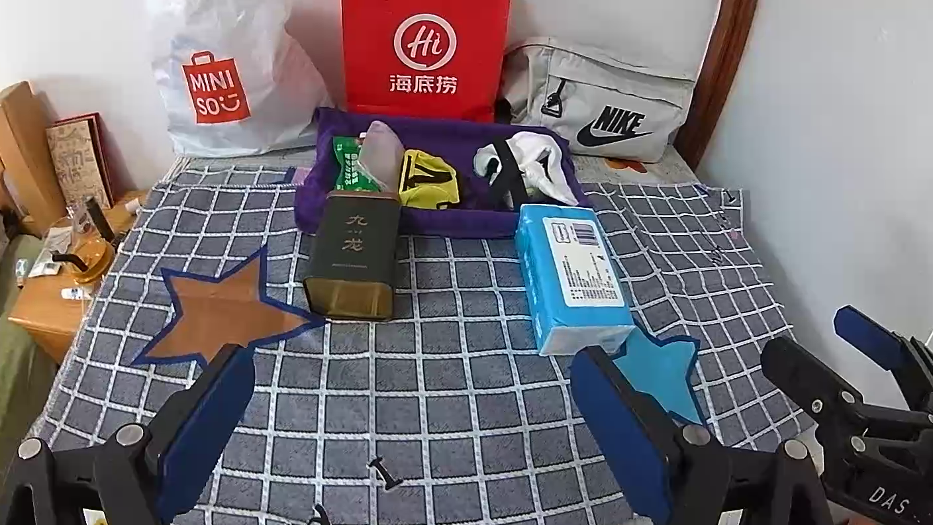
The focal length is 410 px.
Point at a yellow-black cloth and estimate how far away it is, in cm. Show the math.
Pixel: (430, 181)
Endpoints: (400, 176), (458, 184)
Size in the image = √((458 - 400)² + (184 - 176)²) = 59 px
True size ≈ 7.3 cm
Distance = focal length × true size / size in the image = 410 × 7.3 / 59 = 50.7 cm
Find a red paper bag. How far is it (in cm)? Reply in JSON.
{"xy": [426, 35], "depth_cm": 50.4}
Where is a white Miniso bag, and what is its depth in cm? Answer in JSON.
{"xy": [221, 55], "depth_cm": 41.7}
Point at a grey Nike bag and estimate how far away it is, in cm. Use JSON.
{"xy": [605, 101], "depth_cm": 55.7}
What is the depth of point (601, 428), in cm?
8.9
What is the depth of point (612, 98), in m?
0.555
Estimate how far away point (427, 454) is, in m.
0.295
